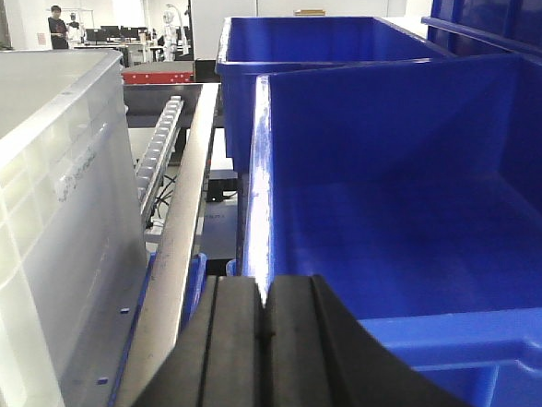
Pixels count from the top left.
How far off is the metal rail seen at x=185, y=240 from whoever took this picture?
19.5 inches
Compute the depth of the box wall seen at x=33, y=212 in camera coordinates.
9.4 inches
Looking at this photo, is the spot at pixel x=214, y=90 farther from the camera than the spot at pixel x=383, y=242?
yes
What's the as-the-crow-flies distance from the open blue bin seen at x=383, y=212 to the box wall seen at x=33, y=212?
16.8 inches
The open blue bin seen at x=383, y=212 is how far from the camera?
22.6 inches
Work out how far the spot at pixel x=407, y=55 is from the camera's viewpoint.
32.4 inches
Compute the depth of the spot at pixel x=163, y=233 in camera coordinates.
19.5 inches
Tell me the distance from the camera to the spot at pixel x=14, y=77.
16.0 inches
